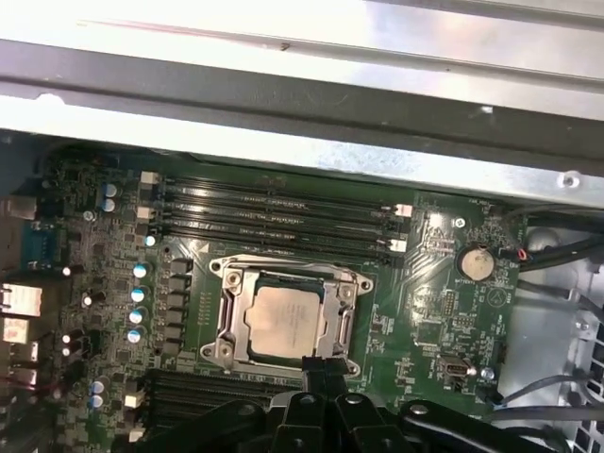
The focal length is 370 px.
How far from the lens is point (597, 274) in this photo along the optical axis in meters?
0.25

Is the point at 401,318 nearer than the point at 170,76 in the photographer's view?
No

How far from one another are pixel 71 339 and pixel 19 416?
5.9 cm

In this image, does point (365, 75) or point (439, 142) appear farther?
point (365, 75)

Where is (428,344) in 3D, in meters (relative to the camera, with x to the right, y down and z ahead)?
(0.083, 0.074, 0.242)

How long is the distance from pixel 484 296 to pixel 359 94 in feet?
0.67

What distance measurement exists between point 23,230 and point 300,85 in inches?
8.75

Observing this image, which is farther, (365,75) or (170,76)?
(365,75)

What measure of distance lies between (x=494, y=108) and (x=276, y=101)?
47 millimetres

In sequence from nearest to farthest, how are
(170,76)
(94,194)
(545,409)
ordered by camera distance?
(170,76), (545,409), (94,194)

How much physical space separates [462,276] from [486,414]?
86 mm

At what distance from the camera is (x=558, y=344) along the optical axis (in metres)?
0.26

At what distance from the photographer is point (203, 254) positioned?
236mm

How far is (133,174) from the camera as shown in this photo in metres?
0.23

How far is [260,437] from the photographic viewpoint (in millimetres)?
105

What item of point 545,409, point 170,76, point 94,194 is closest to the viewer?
point 170,76

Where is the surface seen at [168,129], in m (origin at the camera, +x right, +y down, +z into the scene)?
(-0.029, -0.022, 0.082)

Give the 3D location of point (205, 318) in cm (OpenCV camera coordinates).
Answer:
(-6.2, 5.6, 24.0)

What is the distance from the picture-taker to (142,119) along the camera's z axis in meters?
0.08

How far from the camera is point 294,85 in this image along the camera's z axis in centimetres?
8.0

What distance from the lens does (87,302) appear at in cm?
22.6

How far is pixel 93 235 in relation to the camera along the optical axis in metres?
0.23
